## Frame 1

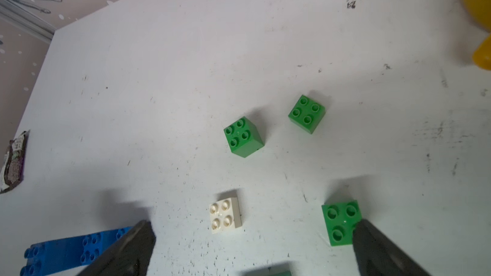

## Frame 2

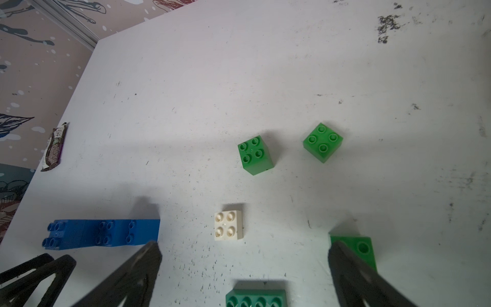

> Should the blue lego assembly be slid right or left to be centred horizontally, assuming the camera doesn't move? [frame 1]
Right
